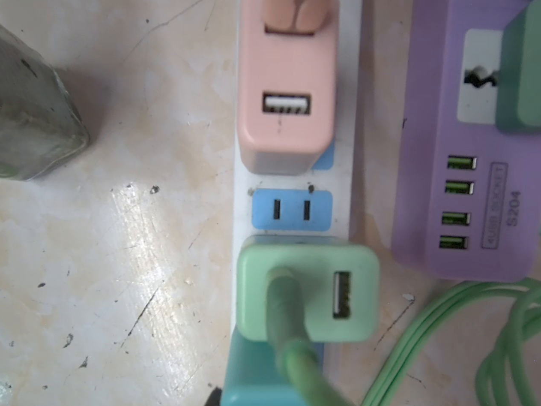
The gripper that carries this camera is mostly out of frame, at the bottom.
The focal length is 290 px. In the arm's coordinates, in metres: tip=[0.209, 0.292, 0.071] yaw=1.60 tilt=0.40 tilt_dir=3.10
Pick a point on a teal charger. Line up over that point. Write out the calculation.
Teal charger: pixel (260, 394)
Where the gripper would land: (264, 402)
Gap right in the picture: about -0.002 m
Gap up in the picture: about 0.016 m
Picture right, in the arm's axes = (cos(yaw), sin(yaw)) = (cos(1.60), sin(1.60)) = (-0.029, 1.000)
Picture up, in the arm's axes = (-sin(yaw), cos(yaw)) = (-1.000, -0.029)
Move = gap right * picture right + gap up * picture up = -0.002 * (-0.029, 1.000) + 0.016 * (-1.000, -0.029) = (-0.016, -0.002) m
Target = tip + move = (0.209, 0.292) + (-0.016, -0.002) = (0.193, 0.290) m
Length of the move = sqrt((-0.016)^2 + (-0.002)^2) = 0.016 m
Lined up already (within 0.02 m)? 0.016 < 0.02, so yes
